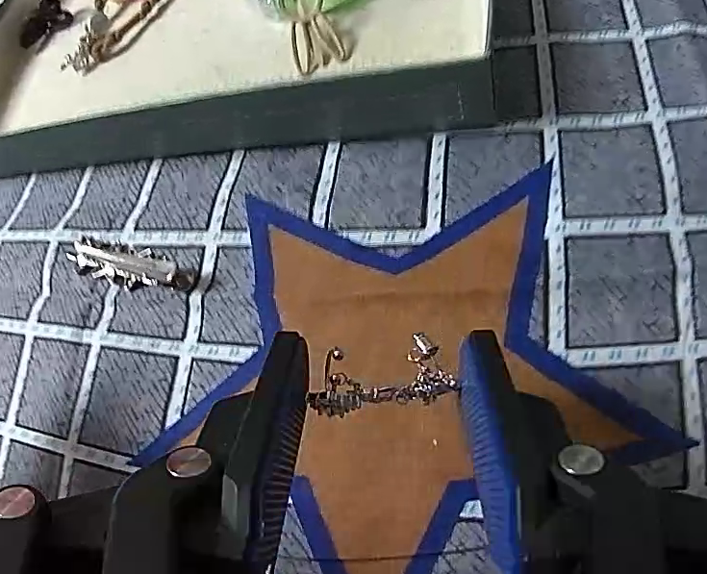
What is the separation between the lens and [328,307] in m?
0.186

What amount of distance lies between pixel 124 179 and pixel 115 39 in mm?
89

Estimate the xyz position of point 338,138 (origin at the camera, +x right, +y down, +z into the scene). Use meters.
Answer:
(-0.006, -0.054, 0.212)

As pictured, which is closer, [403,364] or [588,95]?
[403,364]

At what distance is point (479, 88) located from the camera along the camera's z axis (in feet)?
0.585

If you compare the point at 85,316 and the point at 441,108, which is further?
the point at 85,316

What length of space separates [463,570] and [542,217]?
10.8 centimetres

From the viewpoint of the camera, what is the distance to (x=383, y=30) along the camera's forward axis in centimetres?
22.8

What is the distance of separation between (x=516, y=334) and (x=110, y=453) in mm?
138

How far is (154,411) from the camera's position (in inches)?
7.40

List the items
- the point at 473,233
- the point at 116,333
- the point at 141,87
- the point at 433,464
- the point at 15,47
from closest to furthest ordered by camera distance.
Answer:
the point at 433,464 → the point at 473,233 → the point at 116,333 → the point at 141,87 → the point at 15,47

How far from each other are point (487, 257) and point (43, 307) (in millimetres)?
173

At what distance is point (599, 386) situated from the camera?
154 millimetres

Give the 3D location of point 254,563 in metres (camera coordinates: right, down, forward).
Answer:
(-0.013, 0.037, 0.072)

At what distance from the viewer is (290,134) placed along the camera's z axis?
211 millimetres

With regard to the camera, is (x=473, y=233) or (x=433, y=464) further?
(x=473, y=233)

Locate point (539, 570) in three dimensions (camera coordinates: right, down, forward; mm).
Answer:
(23, 38, 69)

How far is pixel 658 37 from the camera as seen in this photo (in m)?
0.192

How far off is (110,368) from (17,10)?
0.846 feet

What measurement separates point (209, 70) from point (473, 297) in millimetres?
158

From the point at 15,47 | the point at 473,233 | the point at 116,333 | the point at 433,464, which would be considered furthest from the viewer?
the point at 15,47

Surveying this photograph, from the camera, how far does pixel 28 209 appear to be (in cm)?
24.8

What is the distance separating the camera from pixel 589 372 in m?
0.156
